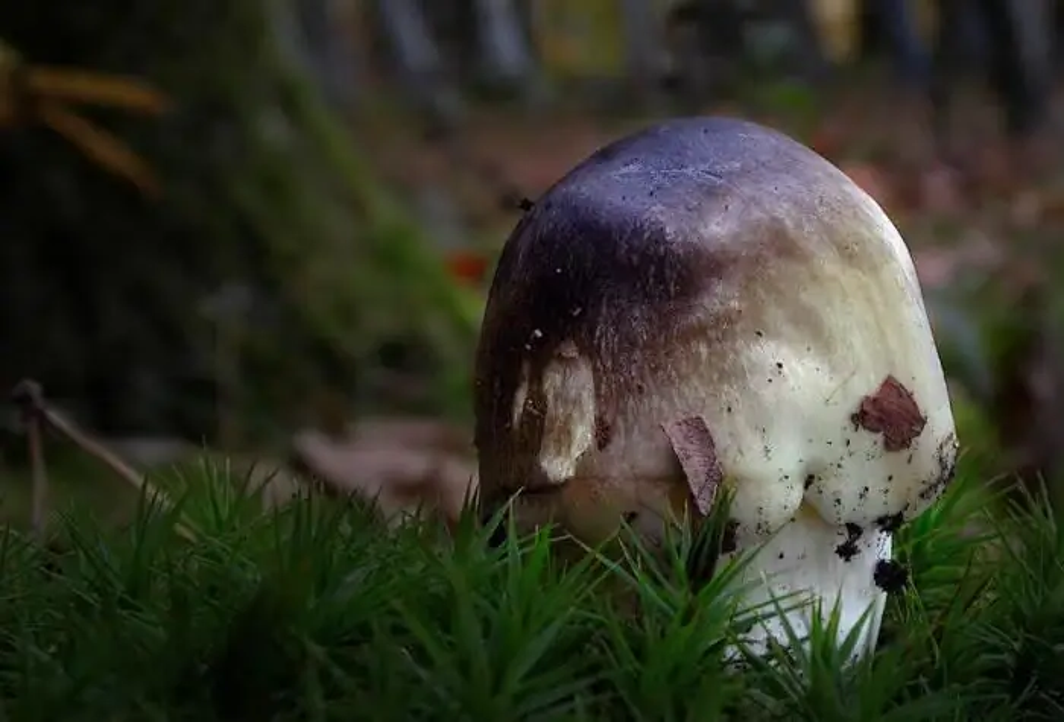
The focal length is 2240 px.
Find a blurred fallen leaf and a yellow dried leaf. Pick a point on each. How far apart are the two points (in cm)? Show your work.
Blurred fallen leaf: pixel (394, 465), depth ≈ 46.7 cm
Yellow dried leaf: pixel (95, 90), depth ≈ 49.4 cm
Offset in the image plane ≈ 10.6 cm
Depth offset = 49.4 − 46.7 = 2.7 cm
Total distance = √(offset in the image plane² + depth offset²) = √(10.6² + 2.7²) = 10.9 cm
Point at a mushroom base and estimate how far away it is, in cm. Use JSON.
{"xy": [818, 581], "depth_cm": 29.8}
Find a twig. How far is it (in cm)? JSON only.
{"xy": [85, 444], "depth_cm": 34.4}
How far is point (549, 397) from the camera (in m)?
0.29
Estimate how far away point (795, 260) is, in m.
0.29
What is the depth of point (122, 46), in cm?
54.0
